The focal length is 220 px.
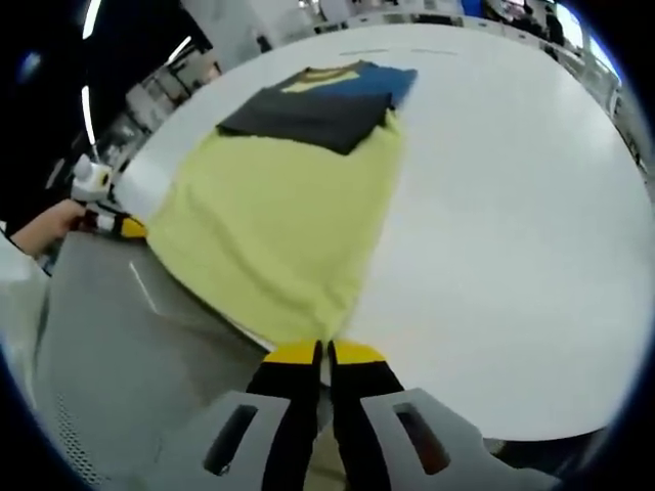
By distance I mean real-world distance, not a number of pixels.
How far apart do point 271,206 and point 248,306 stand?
0.087m

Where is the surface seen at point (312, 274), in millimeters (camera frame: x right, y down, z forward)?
(-8, 19, 142)

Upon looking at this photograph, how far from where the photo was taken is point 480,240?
0.369 ft

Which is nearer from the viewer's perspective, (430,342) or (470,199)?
(430,342)

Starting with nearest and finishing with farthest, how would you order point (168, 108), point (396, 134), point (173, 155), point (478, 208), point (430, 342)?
point (430, 342), point (478, 208), point (396, 134), point (173, 155), point (168, 108)

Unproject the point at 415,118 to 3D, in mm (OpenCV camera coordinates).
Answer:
(93, -131, 181)

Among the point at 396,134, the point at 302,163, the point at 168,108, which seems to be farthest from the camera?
the point at 168,108

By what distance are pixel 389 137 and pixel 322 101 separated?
0.438 feet

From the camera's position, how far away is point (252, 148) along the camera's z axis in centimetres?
24.0

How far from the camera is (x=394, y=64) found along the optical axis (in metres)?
0.267

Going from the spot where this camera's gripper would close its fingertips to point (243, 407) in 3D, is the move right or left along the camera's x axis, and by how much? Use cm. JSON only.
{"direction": "left", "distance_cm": 3.7}

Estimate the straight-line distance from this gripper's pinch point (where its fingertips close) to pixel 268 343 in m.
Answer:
0.050

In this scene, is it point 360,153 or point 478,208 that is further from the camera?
point 360,153

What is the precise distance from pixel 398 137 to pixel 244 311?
0.194 meters

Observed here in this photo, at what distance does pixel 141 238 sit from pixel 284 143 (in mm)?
322

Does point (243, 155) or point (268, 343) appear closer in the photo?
point (268, 343)

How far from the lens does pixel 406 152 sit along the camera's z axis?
0.164 metres

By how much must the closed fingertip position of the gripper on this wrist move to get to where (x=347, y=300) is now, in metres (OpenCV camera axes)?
(0.002, -0.022, 0.000)

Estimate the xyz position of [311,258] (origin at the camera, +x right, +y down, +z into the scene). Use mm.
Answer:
(-9, 9, 149)

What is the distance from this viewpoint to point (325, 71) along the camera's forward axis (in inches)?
12.68

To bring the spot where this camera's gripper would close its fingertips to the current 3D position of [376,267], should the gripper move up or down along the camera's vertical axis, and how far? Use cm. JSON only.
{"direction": "up", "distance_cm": 4.2}

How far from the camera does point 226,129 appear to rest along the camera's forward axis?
1.066ft

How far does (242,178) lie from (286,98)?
186 mm

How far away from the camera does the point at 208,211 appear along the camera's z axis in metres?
0.223

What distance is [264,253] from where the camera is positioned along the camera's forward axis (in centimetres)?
16.5

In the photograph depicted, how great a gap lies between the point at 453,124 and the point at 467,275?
0.504 ft

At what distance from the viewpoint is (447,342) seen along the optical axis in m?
0.096
